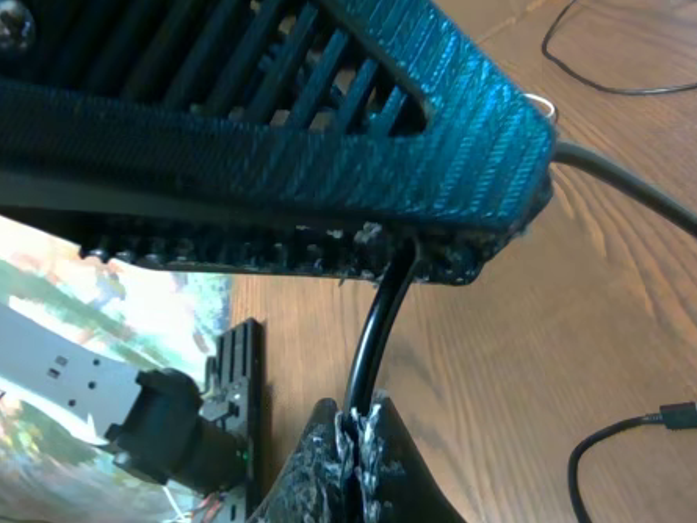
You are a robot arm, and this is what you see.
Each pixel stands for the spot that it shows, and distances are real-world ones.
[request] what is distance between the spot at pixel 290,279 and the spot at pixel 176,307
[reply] 51.7 cm.
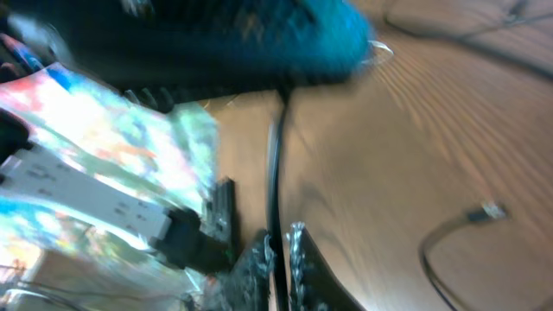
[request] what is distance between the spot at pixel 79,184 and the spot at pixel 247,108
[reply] 55.7 cm.
